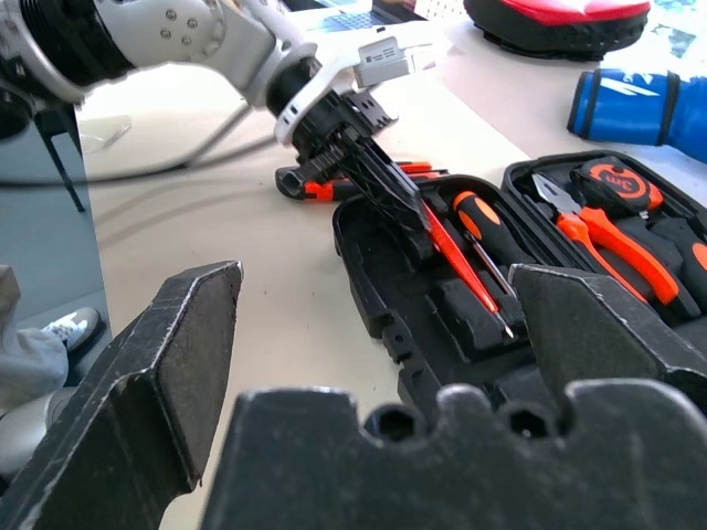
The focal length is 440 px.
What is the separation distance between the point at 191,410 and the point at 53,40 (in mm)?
250

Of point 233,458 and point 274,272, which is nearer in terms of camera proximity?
point 233,458

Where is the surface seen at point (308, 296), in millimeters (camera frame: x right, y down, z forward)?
(-25, 20, 273)

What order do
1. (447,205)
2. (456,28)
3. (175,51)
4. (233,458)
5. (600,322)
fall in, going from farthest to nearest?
(456,28)
(447,205)
(175,51)
(600,322)
(233,458)

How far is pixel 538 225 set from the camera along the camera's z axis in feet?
0.987

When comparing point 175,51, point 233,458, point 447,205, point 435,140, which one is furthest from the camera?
point 435,140

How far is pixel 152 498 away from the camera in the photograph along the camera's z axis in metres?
0.062

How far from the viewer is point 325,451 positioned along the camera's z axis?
45 millimetres

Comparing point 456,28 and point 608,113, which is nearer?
point 608,113

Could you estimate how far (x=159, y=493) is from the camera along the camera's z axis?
0.063m

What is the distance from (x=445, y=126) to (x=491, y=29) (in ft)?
0.665

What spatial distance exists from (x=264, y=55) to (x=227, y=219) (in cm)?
11.7

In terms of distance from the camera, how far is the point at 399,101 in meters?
0.450

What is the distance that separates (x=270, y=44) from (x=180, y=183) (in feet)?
0.453

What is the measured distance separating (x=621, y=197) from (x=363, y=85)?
213 mm

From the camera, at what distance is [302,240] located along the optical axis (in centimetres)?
30.7

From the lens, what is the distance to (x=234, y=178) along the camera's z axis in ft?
1.143

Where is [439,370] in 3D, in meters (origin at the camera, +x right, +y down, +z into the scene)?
(0.049, 0.057, 0.233)

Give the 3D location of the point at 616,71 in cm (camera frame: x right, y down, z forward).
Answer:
(25.6, -18.6, 40.3)

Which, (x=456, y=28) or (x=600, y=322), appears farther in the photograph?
(x=456, y=28)

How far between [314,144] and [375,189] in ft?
0.157

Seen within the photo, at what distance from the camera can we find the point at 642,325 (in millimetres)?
64

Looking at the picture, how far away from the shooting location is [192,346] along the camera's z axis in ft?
0.228
